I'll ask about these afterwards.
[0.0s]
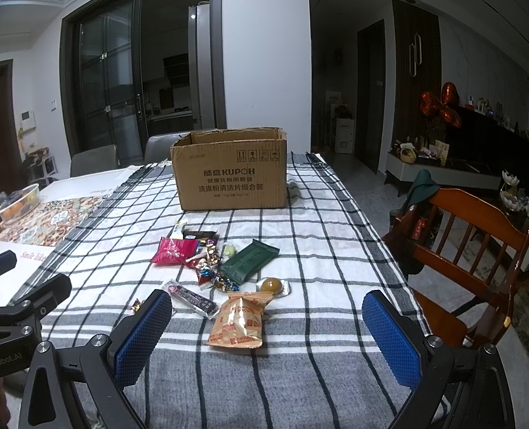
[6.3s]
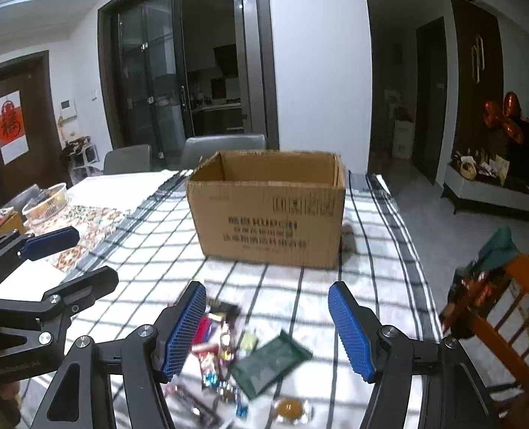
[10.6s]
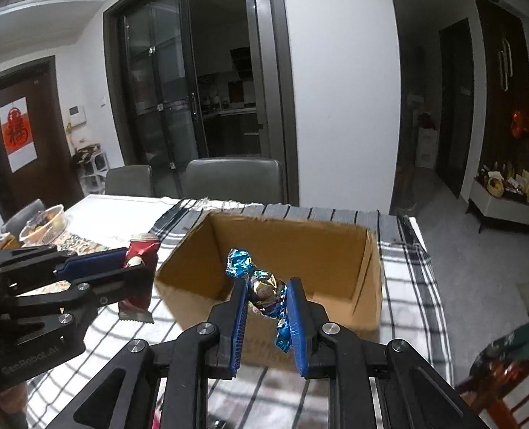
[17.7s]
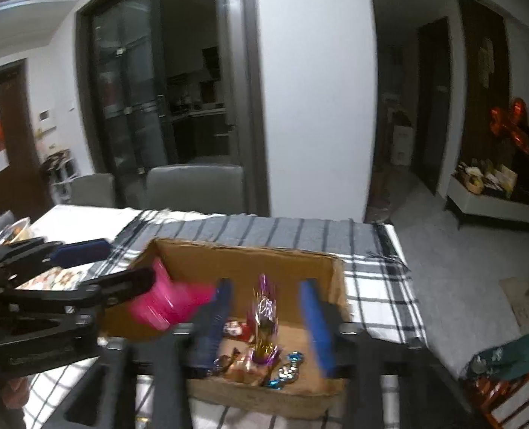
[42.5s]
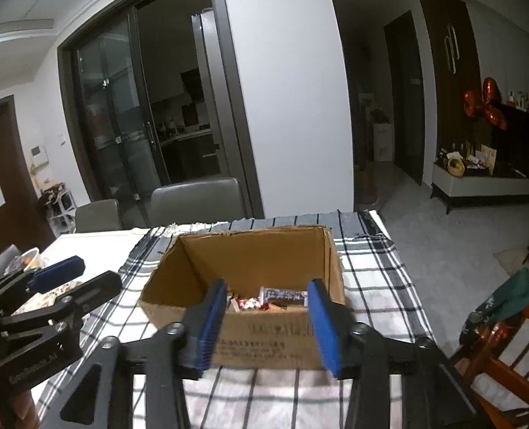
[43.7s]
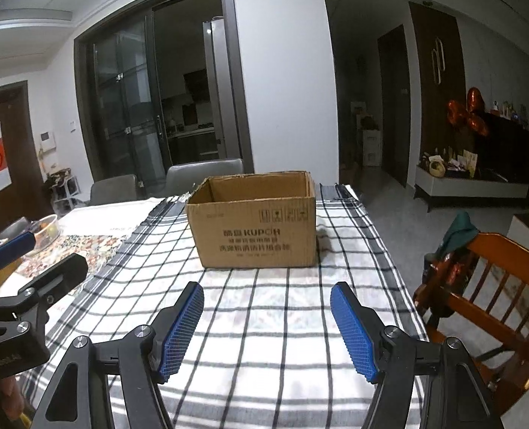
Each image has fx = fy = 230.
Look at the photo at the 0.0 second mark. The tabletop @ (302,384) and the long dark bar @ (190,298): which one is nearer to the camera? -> tabletop
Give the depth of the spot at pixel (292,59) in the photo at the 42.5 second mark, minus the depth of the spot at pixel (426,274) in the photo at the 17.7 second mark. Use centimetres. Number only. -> -17.8
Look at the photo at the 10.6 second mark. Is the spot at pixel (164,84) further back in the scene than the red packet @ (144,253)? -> yes
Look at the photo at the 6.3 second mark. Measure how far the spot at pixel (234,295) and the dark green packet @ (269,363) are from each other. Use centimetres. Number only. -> 12.8
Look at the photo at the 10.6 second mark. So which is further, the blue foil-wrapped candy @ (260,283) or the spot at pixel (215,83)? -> spot at pixel (215,83)
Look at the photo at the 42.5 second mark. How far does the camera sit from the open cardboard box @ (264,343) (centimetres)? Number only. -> 22.8
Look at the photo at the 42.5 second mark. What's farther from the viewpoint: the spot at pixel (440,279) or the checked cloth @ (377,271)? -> spot at pixel (440,279)
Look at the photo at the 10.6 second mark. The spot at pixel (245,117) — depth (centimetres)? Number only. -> 319.9
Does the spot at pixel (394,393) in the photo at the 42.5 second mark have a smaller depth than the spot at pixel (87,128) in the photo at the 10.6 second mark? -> yes
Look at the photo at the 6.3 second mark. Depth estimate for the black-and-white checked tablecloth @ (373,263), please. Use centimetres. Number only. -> 35.7
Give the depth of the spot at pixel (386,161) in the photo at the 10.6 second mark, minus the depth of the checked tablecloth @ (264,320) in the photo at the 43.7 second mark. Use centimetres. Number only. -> 83.6
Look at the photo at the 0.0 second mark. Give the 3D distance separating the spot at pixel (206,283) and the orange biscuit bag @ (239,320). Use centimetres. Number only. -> 10.1
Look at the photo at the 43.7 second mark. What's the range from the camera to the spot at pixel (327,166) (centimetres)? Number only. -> 153.4
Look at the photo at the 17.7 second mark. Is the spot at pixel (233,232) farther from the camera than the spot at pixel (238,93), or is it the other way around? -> spot at pixel (238,93)
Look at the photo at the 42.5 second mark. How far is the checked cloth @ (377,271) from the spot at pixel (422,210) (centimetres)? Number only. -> 189.5
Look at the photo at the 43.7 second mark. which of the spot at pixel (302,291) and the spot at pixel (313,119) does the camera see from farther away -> spot at pixel (313,119)
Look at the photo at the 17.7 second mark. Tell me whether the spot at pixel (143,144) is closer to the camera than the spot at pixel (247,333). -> no
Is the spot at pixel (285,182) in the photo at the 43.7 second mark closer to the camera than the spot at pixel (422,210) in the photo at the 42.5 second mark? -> yes
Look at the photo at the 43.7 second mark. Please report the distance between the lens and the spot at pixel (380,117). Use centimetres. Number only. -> 306.6
